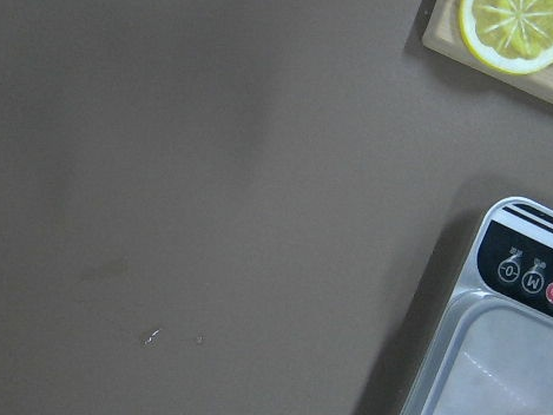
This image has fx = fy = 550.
depth of the point at (119, 295) = 0.279 m
lens-to-point at (341, 105) distance = 0.297 m
sensor-to-point at (276, 355) distance = 0.292 m
